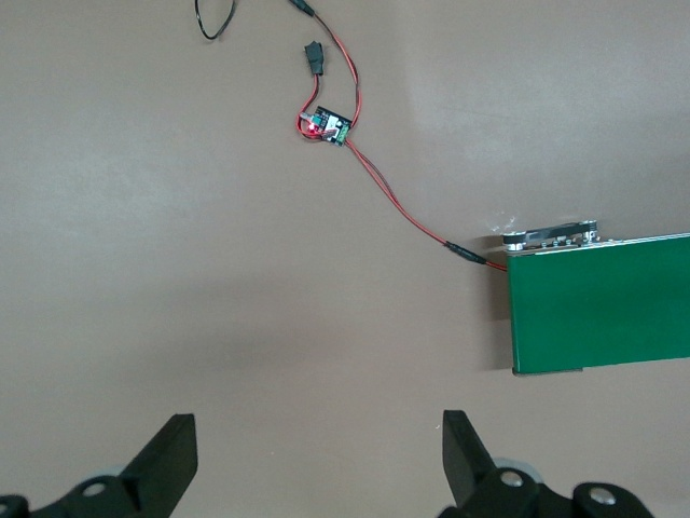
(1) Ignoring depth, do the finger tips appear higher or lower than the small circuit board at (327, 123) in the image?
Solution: In the image, the finger tips appear lower than the small circuit board at (327, 123).
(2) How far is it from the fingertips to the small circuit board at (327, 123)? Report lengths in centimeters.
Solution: The gap is 44 cm.
